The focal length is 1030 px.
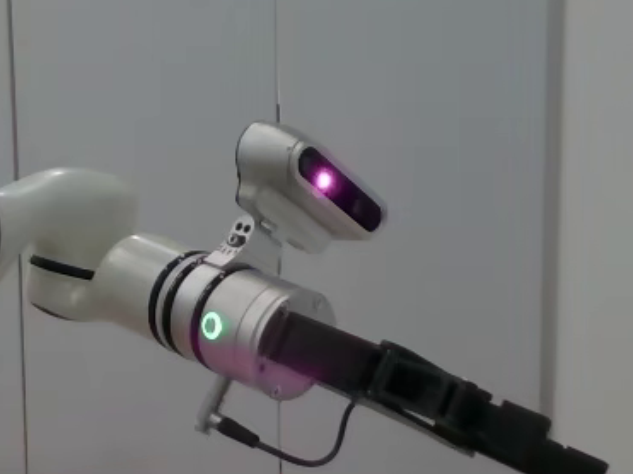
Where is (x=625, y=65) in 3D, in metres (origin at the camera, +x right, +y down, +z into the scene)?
(0.299, -0.166, 1.021)

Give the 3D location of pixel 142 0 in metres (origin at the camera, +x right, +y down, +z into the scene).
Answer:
(-0.199, -0.271, 1.187)

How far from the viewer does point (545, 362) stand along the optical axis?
1.233 metres

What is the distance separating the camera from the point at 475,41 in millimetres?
1194

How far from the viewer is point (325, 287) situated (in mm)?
1226

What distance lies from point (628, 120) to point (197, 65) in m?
0.483

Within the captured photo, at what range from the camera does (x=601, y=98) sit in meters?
1.084

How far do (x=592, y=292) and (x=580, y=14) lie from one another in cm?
30.3

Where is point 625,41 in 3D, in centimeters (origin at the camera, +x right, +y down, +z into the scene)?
(29.8, -18.9, 102.0)

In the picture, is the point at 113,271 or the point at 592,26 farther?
the point at 592,26

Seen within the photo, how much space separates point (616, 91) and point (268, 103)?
387 millimetres

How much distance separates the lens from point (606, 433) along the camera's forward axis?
1081mm

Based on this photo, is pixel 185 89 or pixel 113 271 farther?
pixel 185 89

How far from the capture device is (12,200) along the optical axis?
63.7 cm

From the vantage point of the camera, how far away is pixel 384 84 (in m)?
1.200

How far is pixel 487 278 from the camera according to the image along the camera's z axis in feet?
4.013

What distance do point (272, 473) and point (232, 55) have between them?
20.84 inches

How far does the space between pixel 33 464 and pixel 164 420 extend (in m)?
0.180

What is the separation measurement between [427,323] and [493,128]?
24.1cm

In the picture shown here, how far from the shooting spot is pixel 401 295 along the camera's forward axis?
1.228 meters
